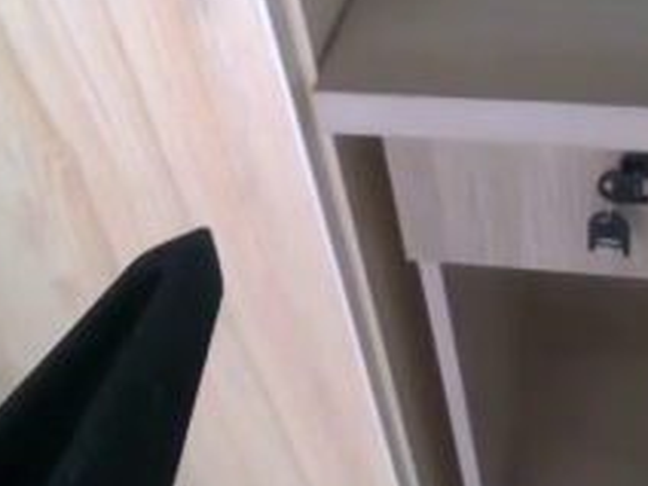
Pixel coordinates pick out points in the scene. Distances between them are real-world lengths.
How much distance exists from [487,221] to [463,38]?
11.1 cm

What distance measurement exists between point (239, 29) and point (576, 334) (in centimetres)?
68.4

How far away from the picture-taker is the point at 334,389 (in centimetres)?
76.1

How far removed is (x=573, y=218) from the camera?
1.897 feet

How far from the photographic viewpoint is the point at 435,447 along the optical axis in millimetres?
880

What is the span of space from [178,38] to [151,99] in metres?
0.052

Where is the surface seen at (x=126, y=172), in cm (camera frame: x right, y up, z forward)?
(-11.6, 4.1, 64.3)

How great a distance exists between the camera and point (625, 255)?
560 mm

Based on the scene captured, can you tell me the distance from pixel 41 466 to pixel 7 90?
0.549 metres

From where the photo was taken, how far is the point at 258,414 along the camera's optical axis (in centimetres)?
81.5

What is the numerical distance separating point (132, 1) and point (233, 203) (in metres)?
0.141

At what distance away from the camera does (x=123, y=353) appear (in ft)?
0.358

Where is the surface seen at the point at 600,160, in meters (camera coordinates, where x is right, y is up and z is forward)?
(0.152, 0.044, 0.536)

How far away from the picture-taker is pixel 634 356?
41.95 inches

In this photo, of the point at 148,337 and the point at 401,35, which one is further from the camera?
the point at 401,35

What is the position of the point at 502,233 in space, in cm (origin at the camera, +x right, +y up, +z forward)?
(11.1, 0.4, 60.6)

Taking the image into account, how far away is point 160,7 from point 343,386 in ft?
1.072

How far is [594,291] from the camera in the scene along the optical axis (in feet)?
3.699

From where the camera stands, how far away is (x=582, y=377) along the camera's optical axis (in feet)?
3.487

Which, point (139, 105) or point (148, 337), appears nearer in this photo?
point (148, 337)
